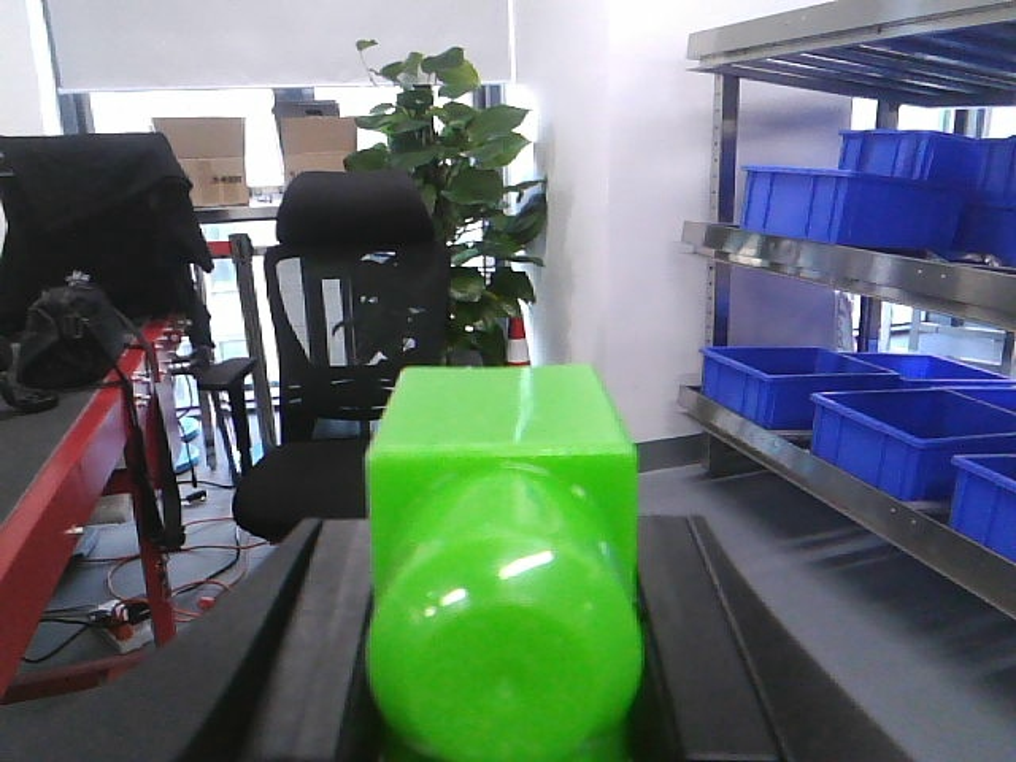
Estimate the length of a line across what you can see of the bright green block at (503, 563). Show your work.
Actual size ≈ 2.9 cm
Edges: (372, 563), (637, 563)
Size in the image = 637 - 372 = 265 px
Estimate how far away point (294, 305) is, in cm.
193.6
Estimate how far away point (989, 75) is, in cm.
196.9
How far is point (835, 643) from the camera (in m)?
1.738
